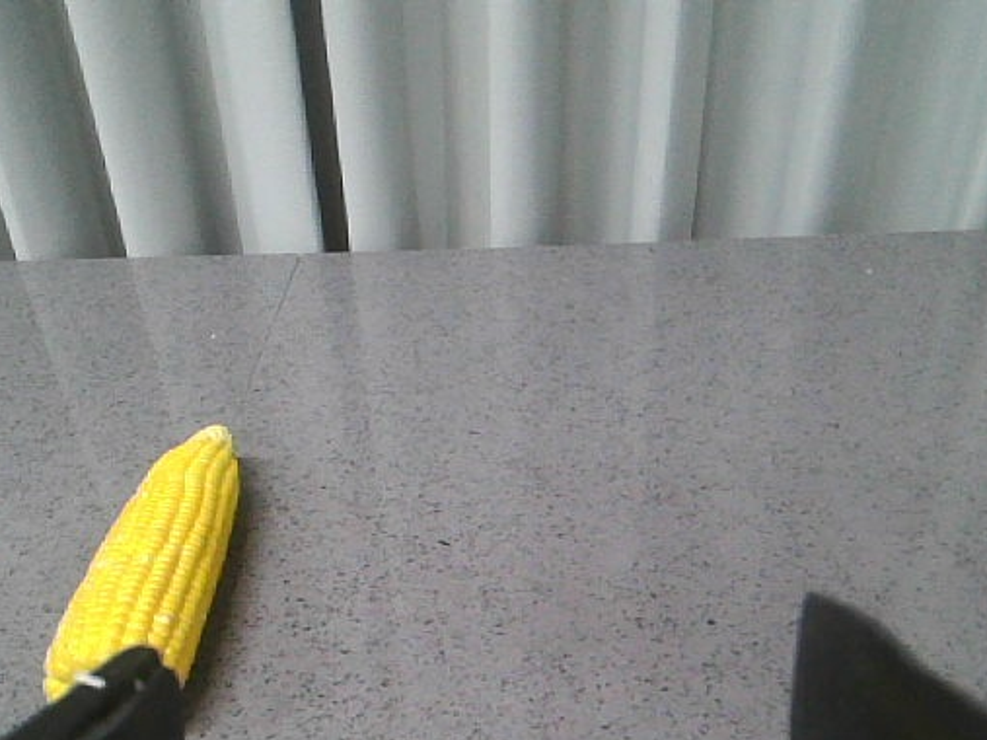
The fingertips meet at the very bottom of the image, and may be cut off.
Report the distance the corn lies ahead of the fingertips along the gripper's heading. I need it in centimetres. Just the number.
21.8
Left/right offset of the corn with respect to the end effector? I need it in centimetres. Just the number. Count right as positive.
-12.8
